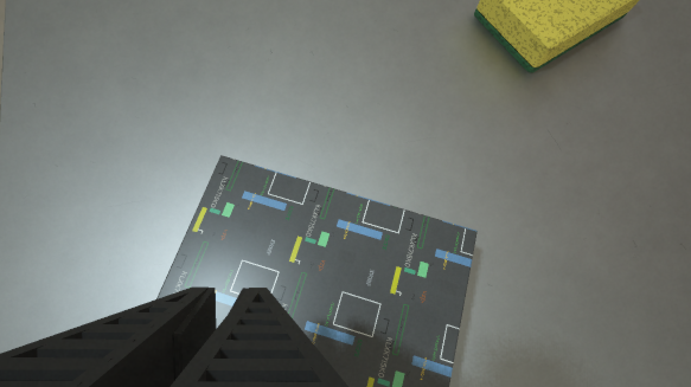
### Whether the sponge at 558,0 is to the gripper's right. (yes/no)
Yes.

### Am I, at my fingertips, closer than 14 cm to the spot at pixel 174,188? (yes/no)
No.

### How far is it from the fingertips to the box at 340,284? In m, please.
Roughly 0.101 m.

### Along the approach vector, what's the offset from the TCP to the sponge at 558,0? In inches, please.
Roughly 8.0 in.

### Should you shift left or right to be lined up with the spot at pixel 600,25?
Right.

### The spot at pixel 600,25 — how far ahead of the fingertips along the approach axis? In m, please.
Roughly 0.213 m.

